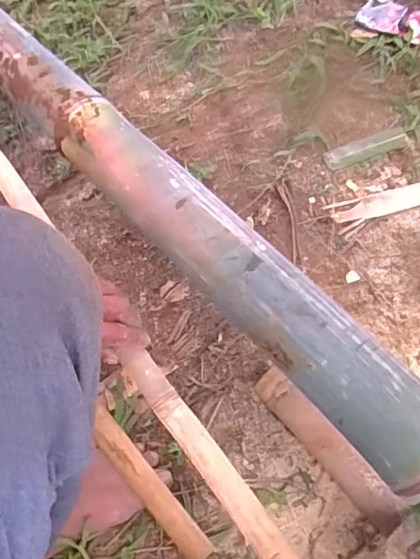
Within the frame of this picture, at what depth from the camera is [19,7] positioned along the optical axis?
1025mm

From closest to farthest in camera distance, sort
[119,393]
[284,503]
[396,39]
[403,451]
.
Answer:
[403,451]
[284,503]
[119,393]
[396,39]

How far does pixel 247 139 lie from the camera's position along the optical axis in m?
0.858

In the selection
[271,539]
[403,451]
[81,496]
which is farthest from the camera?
[81,496]

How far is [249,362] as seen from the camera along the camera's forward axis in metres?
0.671

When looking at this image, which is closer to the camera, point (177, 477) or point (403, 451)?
point (403, 451)

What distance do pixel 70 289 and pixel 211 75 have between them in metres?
0.745

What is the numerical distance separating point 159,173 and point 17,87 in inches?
10.55

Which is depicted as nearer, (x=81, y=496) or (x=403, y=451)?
(x=403, y=451)

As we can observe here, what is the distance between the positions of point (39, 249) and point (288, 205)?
56.5cm

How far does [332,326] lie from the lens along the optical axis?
17.87 inches

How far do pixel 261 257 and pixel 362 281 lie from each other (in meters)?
0.288

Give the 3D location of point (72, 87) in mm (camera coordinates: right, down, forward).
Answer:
(-165, -229, 640)

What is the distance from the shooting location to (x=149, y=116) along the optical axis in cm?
87.2

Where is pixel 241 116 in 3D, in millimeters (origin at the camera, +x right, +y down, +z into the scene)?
(52, -267, 883)

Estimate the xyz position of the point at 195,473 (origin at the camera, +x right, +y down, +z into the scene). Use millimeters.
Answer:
(-17, 224, 591)

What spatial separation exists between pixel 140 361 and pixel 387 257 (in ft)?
1.358

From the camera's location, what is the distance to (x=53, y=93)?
2.110 ft

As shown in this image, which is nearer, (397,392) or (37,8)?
(397,392)

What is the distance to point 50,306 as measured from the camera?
256 mm

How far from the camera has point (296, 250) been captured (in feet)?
2.500

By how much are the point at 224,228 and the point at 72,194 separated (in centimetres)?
37.5

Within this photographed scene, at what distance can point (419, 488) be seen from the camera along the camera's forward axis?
1.302 ft
